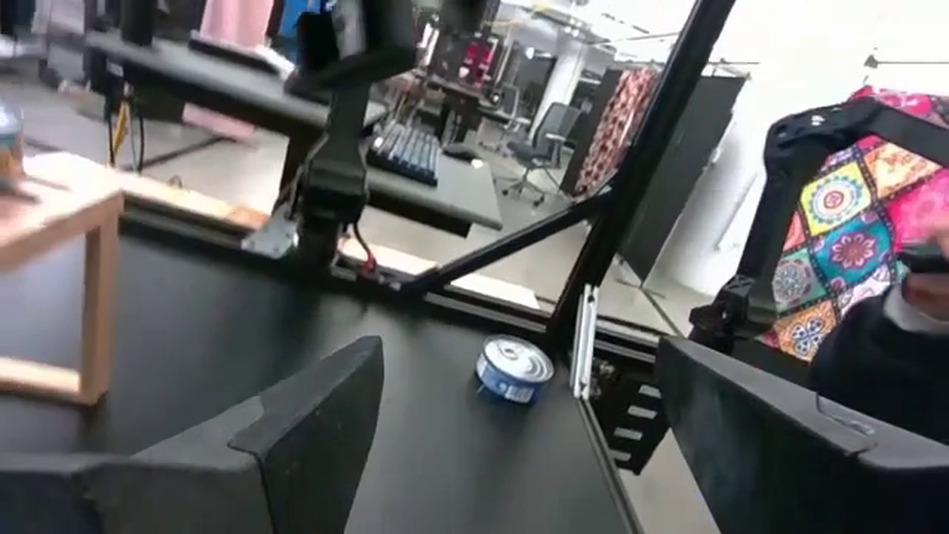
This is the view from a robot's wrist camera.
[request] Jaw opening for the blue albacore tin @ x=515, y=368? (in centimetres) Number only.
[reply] 7.7
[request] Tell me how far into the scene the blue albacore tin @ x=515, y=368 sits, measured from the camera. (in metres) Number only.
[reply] 0.535
